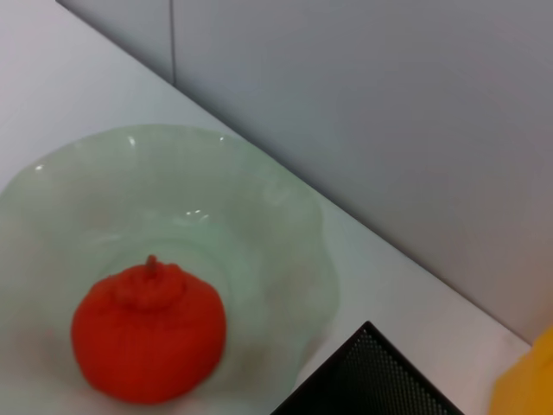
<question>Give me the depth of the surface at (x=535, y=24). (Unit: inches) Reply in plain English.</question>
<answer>It's roughly 10.1 inches from the lens.</answer>
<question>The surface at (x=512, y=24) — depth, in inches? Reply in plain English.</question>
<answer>Its depth is about 10.4 inches.</answer>
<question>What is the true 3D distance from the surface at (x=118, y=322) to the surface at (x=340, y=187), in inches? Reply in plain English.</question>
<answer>Somewhere around 8.3 inches.</answer>
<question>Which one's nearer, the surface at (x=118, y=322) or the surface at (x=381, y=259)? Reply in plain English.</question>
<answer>That would be the surface at (x=118, y=322).</answer>
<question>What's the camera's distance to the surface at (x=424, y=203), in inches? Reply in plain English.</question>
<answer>14.6 inches.</answer>
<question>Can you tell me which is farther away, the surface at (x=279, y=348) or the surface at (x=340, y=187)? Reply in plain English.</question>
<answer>My answer is the surface at (x=340, y=187).</answer>
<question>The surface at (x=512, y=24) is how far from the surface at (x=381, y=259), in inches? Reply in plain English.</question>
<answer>7.6 inches or so.</answer>
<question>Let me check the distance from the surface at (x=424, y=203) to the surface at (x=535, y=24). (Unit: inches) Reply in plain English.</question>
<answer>My estimate is 5.7 inches.</answer>
